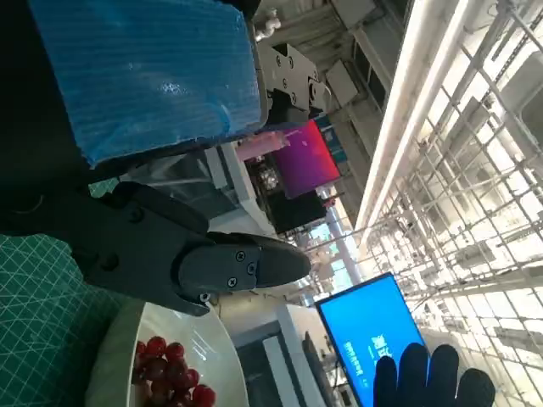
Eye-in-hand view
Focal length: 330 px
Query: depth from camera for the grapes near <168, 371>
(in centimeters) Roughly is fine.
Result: 30 cm
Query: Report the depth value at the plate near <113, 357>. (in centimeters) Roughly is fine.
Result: 23 cm
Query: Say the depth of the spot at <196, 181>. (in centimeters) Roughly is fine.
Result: 175 cm
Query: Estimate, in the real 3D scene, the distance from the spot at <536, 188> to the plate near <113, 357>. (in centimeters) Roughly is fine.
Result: 379 cm
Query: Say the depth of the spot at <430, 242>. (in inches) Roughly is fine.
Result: 206 in
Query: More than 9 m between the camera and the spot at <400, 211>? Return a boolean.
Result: false
